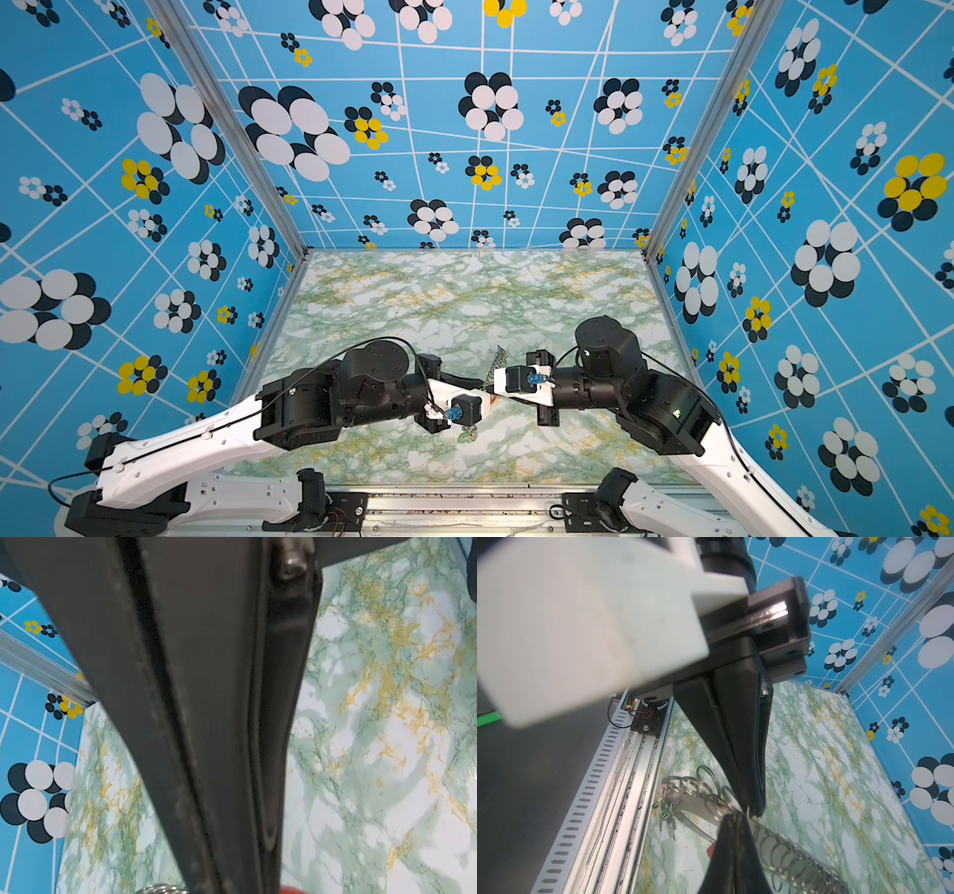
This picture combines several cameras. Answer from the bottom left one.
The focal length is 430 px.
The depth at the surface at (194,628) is 0.061 m.
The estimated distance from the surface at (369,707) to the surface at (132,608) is 0.453 m.
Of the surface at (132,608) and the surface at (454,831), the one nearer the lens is the surface at (132,608).
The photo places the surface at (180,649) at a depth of 0.062 m.
